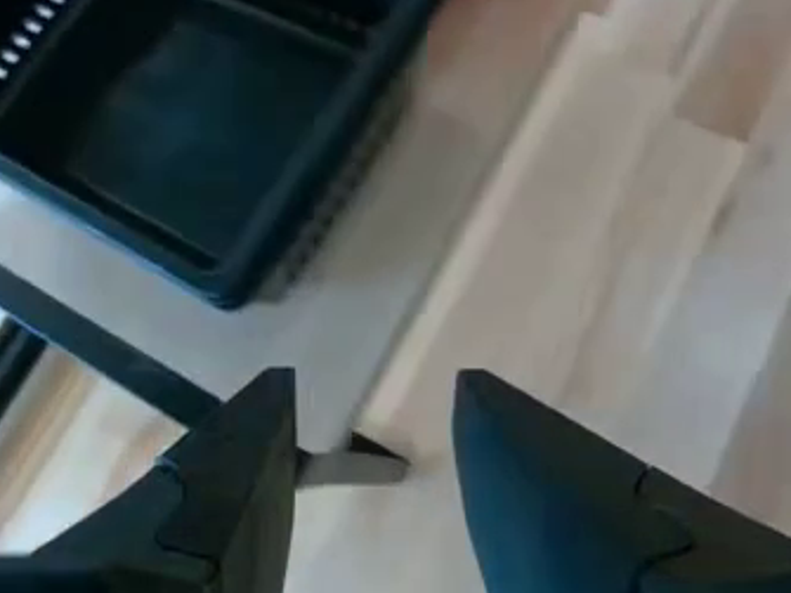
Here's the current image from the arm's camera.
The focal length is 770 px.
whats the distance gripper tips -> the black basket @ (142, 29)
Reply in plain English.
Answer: From the end effector fingertips to the black basket @ (142, 29) it is 214mm.
